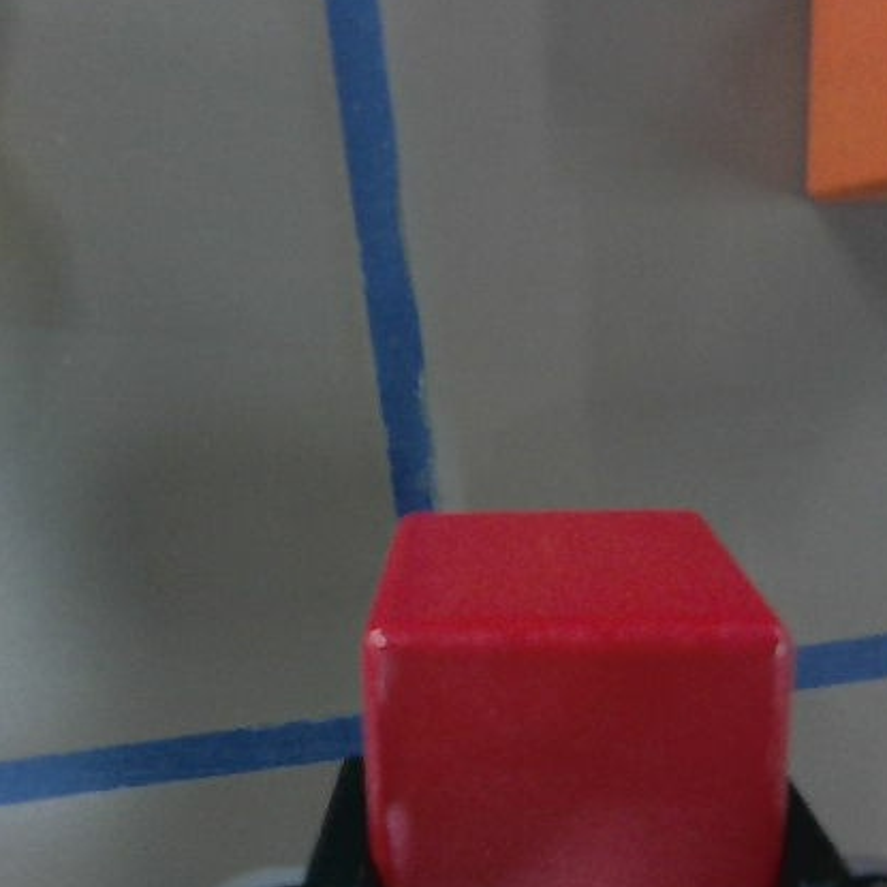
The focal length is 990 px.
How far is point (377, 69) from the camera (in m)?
0.187
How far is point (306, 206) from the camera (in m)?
0.191
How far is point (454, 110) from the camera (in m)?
0.188
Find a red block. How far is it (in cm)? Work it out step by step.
Location: (580, 672)
Edges: (366, 737), (785, 737)
Span in pixels = 785 - 366 = 419 px
Actual span ≈ 5.0 cm
Depth = focal length · actual span / span in pixels = 990 · 5.0 / 419 = 11.8 cm
